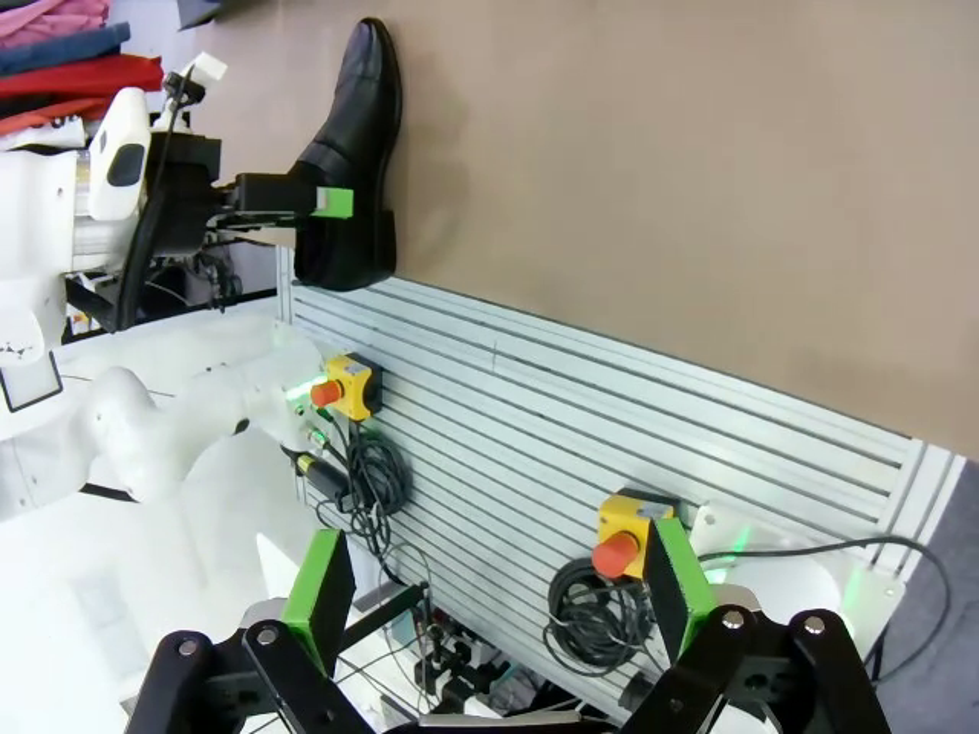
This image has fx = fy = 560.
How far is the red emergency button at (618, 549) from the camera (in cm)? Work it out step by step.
Physical size ≈ 4.9 cm
Edges: (597, 571), (632, 536)
Size in the image = √((632 - 597)² + (571 - 536)²) = 49 px
Depth = focal length · physical size / size in the image = 560 · 4.9 / 49 = 56.0 cm
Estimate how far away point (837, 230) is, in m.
0.286
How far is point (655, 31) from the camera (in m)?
0.318
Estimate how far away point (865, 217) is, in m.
0.272
